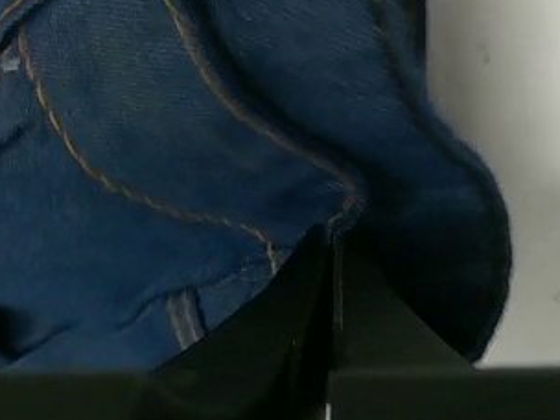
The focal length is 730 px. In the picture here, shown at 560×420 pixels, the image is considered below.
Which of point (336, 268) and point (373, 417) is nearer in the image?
point (373, 417)

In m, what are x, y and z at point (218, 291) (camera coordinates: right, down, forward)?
(-0.014, 0.019, 0.172)

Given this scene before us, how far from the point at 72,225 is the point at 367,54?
0.086 metres

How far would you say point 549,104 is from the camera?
0.503ft

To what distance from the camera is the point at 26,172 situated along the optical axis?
172mm

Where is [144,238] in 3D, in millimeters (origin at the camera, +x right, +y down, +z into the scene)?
(-30, 6, 169)

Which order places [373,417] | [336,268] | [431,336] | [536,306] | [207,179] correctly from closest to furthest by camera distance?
[373,417] < [431,336] < [336,268] < [207,179] < [536,306]

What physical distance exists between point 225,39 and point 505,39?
2.48 inches

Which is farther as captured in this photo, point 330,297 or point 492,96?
point 492,96

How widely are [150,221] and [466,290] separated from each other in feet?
0.232

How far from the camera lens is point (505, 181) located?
0.167 meters

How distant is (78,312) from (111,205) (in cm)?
3.8

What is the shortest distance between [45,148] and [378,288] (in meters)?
0.093

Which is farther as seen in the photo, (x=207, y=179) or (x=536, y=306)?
(x=536, y=306)

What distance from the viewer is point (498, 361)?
18.7cm

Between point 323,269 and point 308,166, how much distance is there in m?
0.027

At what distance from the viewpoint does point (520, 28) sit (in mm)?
150

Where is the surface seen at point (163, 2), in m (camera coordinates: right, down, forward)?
(-0.022, -0.038, 0.135)

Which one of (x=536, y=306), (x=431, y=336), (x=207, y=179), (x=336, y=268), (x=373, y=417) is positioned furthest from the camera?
(x=536, y=306)

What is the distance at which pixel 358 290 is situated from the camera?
0.106 metres

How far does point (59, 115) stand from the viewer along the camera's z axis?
0.160 meters

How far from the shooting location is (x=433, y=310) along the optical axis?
143 millimetres

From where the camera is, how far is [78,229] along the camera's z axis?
174 mm
